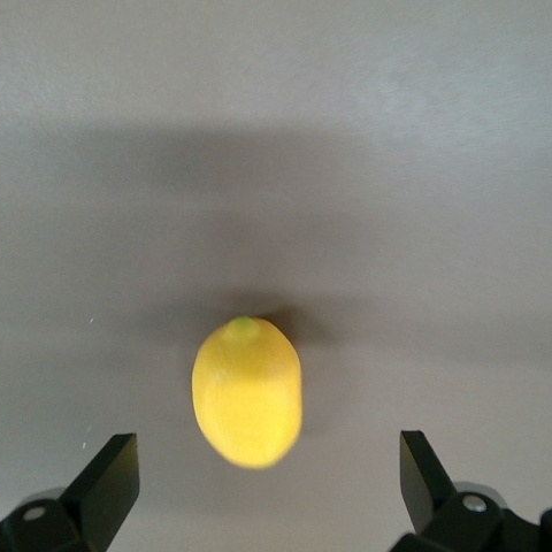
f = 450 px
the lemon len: 8.3 cm.
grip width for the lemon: 5.7 cm.
